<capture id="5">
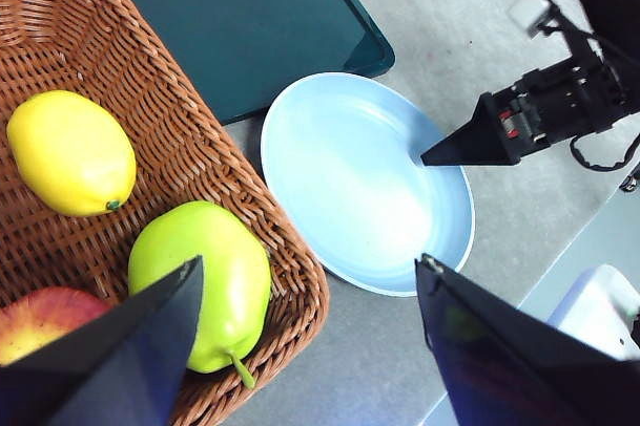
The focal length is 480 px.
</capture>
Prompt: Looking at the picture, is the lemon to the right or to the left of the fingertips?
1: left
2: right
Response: 1

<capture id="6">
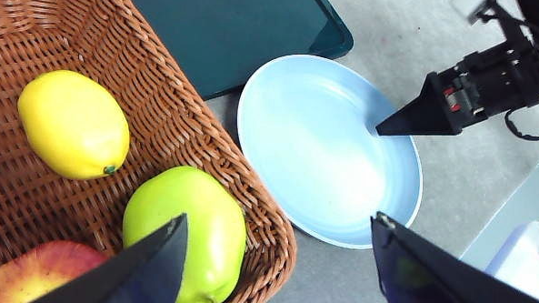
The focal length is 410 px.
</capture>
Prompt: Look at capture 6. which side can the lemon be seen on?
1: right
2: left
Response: 2

